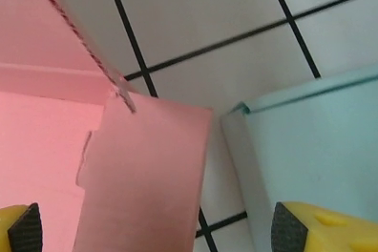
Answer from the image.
The gap between the jaw tips and the light blue box located at (x=349, y=150) is about 133 millimeters.
